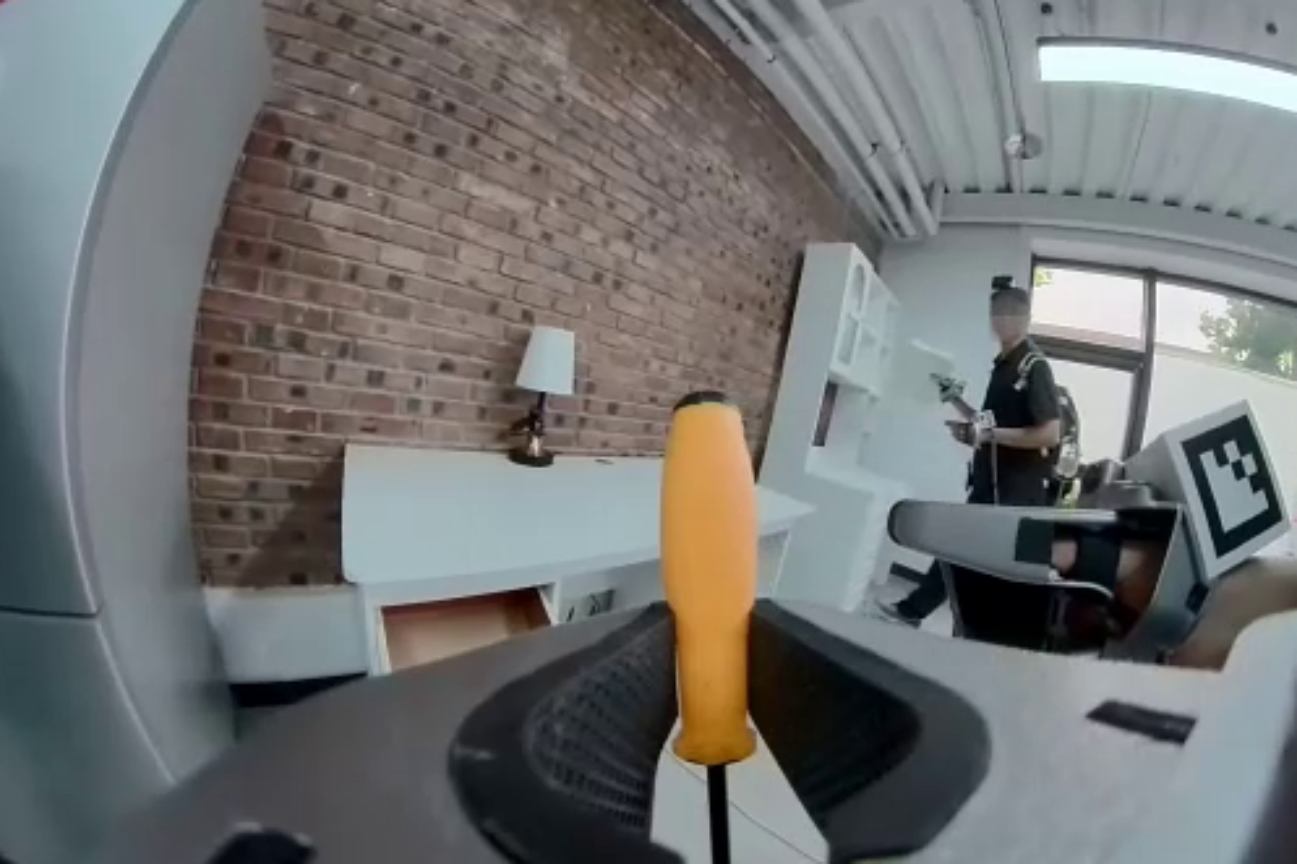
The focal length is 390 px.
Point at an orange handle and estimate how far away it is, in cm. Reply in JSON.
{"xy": [708, 505], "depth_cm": 10.3}
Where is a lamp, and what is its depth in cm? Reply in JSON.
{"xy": [551, 348], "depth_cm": 102.9}
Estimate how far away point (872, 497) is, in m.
1.69
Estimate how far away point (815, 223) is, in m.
2.17
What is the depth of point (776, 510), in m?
1.17
